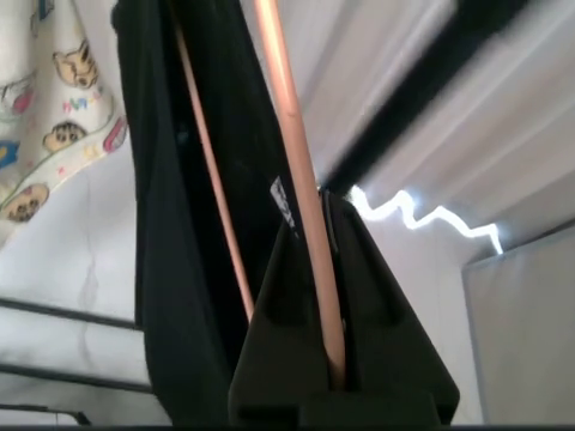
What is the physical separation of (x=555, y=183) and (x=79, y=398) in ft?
4.75

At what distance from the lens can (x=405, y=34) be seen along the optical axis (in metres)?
0.81

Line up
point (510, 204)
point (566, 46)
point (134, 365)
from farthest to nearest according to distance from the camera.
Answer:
point (510, 204), point (134, 365), point (566, 46)

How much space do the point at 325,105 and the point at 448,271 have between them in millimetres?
799

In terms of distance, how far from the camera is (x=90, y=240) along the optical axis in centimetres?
108.0

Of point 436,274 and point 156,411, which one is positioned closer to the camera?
point 156,411

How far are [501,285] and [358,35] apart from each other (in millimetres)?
971

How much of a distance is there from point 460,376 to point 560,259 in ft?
1.61

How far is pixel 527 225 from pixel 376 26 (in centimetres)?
89.4

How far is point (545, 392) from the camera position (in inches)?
42.62

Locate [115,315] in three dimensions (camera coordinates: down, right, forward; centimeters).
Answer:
(26.7, -46.0, 102.8)

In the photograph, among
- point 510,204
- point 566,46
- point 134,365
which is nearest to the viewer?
point 566,46

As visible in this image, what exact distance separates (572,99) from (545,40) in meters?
0.21

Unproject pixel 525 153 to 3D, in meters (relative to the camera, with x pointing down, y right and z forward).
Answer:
(-0.174, 0.668, 1.086)

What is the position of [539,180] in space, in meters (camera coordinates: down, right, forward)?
(-0.108, 0.771, 1.181)

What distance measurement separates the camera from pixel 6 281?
977 millimetres

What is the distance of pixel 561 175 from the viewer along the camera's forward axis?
1.14 metres

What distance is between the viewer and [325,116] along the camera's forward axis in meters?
1.06

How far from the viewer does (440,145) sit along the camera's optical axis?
1111 mm

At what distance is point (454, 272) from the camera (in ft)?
4.69

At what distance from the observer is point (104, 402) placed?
3.060 feet

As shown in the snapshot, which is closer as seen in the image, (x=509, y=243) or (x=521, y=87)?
(x=521, y=87)

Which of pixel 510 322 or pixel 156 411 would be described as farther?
pixel 510 322
